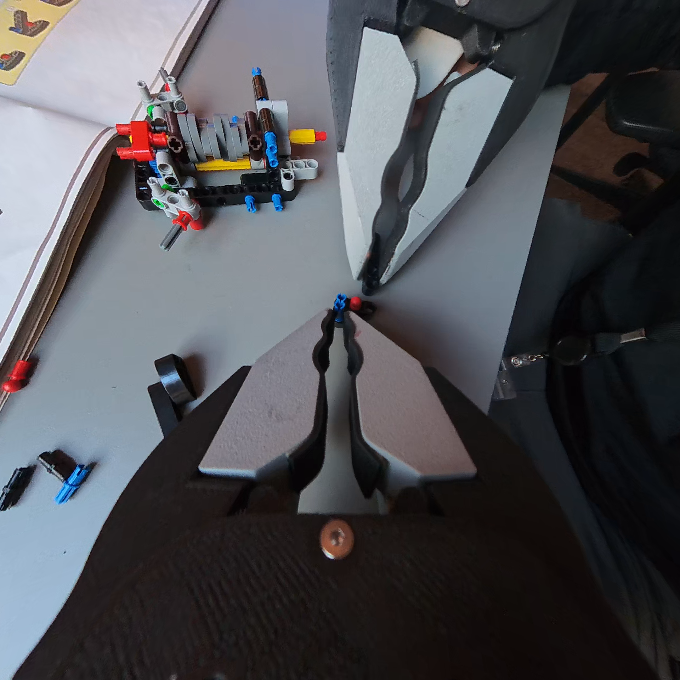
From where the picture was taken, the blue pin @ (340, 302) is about 15.4 centimetres away.
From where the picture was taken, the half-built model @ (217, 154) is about 15.9 centimetres away.
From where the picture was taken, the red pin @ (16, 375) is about 13.1 centimetres away.
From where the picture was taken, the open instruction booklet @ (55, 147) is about 15.4 centimetres away.
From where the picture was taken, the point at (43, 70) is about 17.9 centimetres away.
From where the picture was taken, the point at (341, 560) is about 4.8 centimetres away.
